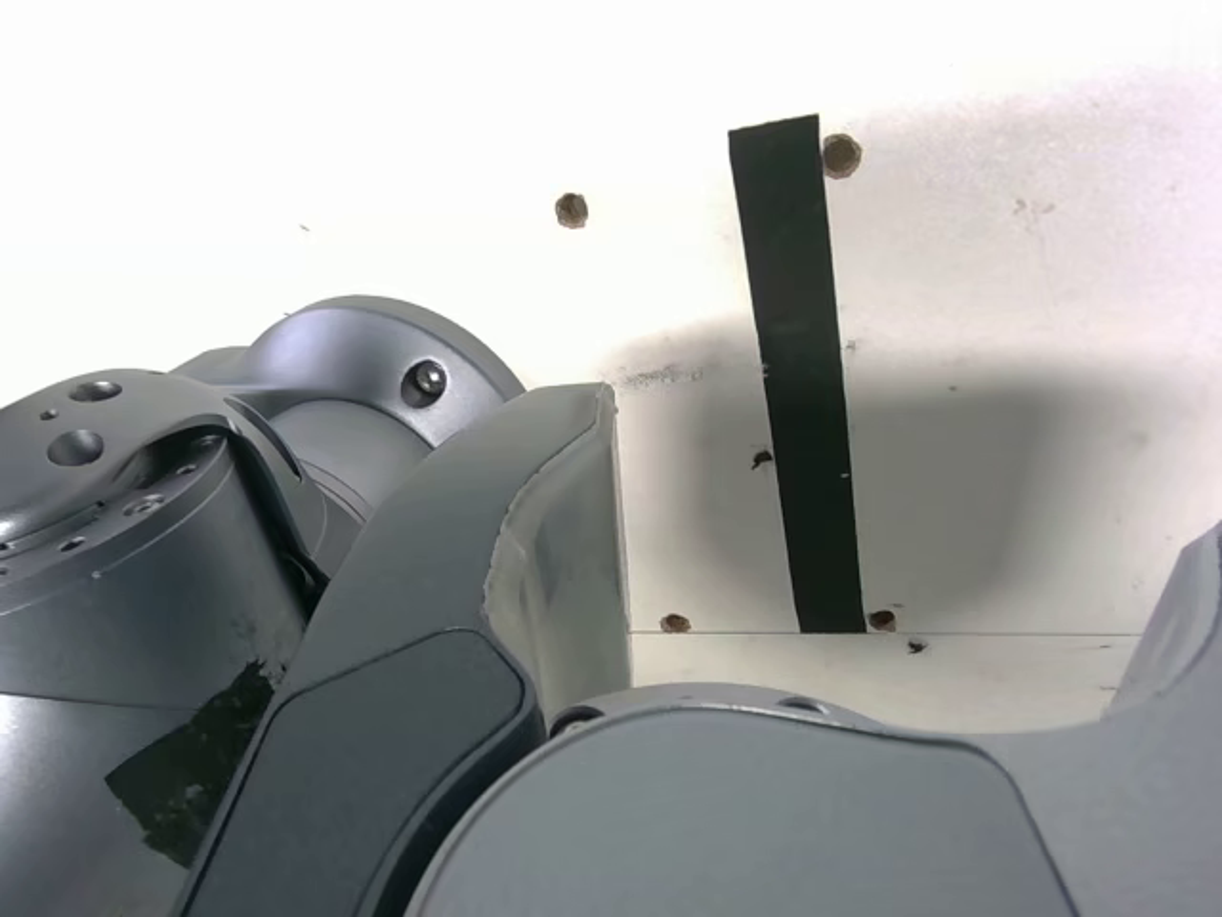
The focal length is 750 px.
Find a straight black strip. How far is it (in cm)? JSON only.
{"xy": [774, 157], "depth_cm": 16.9}
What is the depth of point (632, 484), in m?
0.223
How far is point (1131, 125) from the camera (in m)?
0.150
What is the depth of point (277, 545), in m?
0.146
